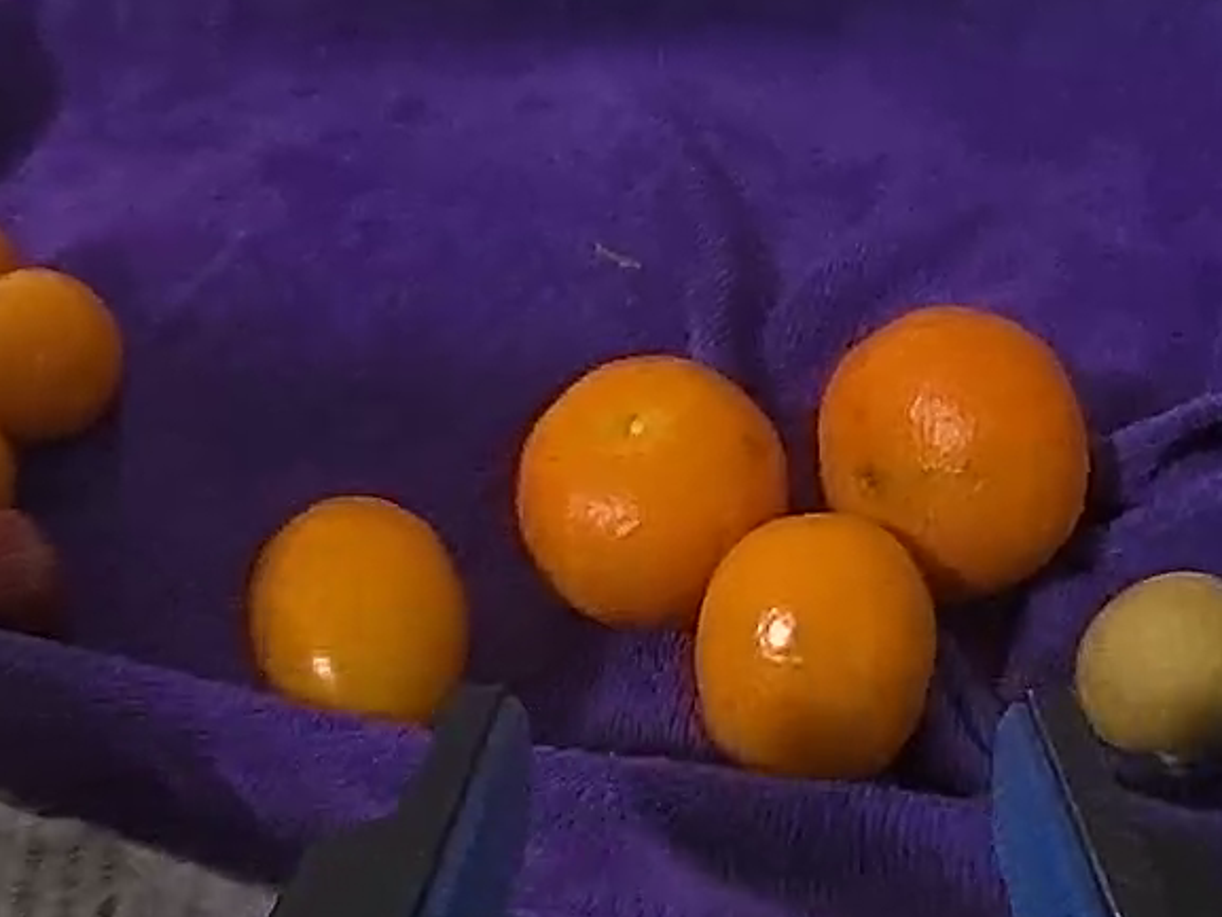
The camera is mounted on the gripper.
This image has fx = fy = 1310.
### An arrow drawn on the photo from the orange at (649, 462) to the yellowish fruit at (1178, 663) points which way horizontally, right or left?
right

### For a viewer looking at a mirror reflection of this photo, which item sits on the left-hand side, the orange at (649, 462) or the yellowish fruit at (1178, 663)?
the yellowish fruit

